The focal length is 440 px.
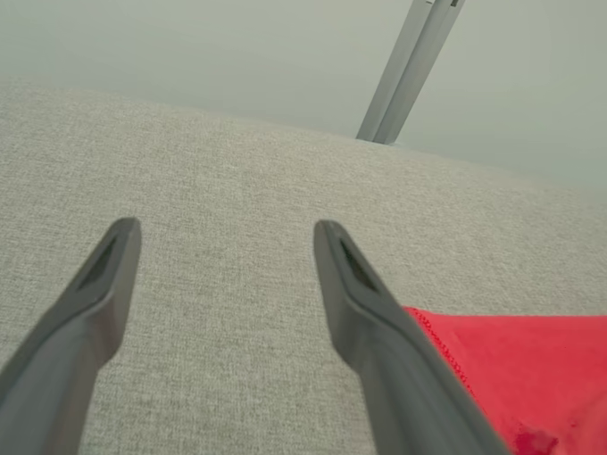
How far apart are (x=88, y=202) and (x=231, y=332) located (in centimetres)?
11.5

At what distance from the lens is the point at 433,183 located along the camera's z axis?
0.395 metres

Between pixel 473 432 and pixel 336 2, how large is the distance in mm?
661

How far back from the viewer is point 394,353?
0.253 ft

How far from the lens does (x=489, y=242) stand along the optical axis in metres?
0.332

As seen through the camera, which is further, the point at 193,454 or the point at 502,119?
the point at 502,119

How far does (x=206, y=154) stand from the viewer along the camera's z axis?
0.317m

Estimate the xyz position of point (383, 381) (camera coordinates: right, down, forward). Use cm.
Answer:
(1.3, 2.5, 7.6)

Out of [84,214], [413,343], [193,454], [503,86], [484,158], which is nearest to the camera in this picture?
[413,343]

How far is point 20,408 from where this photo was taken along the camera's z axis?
5.5 cm

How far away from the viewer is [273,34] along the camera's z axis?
63.7cm

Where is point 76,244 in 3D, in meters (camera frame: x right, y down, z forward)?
(-0.116, 0.009, 0.207)

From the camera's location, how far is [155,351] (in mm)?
181

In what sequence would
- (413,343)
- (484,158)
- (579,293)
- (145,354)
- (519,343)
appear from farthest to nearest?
1. (484,158)
2. (579,293)
3. (519,343)
4. (145,354)
5. (413,343)

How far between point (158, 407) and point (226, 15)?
1.918ft

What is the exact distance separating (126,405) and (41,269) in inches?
3.17

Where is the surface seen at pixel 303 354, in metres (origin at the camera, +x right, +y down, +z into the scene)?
(0.000, 0.058, 0.206)

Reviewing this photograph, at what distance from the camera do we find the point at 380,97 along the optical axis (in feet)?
2.405

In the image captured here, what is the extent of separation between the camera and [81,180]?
0.248 m

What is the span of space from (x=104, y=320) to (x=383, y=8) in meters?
0.678

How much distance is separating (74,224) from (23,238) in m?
0.027

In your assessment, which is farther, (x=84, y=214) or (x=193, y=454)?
(x=84, y=214)

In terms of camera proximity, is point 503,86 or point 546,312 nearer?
point 546,312
